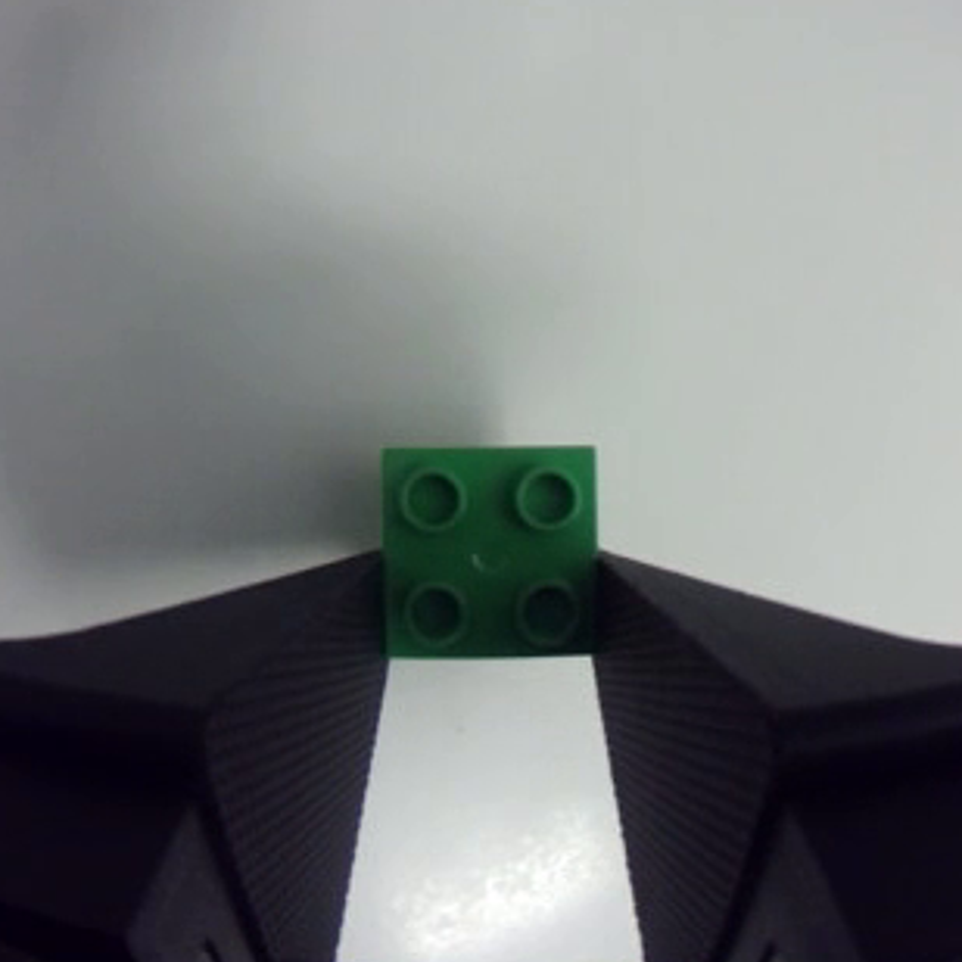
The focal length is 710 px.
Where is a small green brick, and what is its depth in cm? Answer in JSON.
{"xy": [490, 509], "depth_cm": 10.3}
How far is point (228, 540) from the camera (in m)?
0.123
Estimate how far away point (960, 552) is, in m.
0.182
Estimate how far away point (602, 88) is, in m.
0.170
